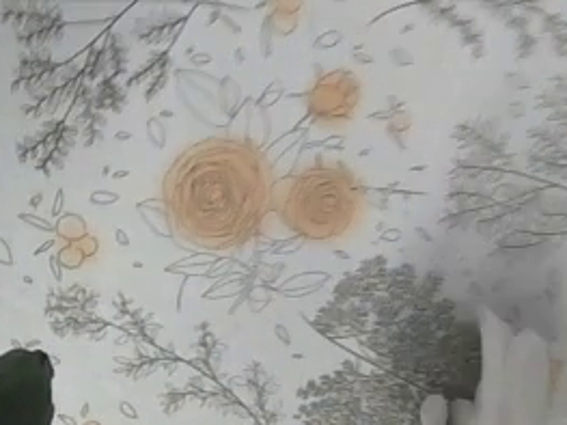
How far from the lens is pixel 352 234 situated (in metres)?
0.351

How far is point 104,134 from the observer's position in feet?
1.006

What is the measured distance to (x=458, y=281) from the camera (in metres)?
0.375

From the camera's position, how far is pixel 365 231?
0.353 m

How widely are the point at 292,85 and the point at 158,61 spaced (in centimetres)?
4.9

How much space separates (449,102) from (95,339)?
0.524 ft

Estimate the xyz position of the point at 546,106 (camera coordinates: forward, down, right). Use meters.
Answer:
(0.379, -0.043, 0.109)

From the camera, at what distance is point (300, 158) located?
33.7 cm

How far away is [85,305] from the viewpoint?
12.33 inches

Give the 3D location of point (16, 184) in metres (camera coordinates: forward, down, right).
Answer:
(0.298, -0.009, -0.083)

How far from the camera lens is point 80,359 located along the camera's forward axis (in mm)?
316

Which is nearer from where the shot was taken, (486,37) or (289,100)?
(289,100)

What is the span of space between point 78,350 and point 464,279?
157 mm

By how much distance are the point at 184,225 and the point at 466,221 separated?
0.119 m

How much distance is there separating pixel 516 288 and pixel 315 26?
0.143m

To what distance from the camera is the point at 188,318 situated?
33.0 centimetres

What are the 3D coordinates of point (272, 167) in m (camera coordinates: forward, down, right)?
(0.333, -0.016, -0.003)

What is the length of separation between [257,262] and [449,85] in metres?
0.102

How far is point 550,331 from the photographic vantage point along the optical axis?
401 millimetres

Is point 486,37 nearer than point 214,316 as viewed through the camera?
No
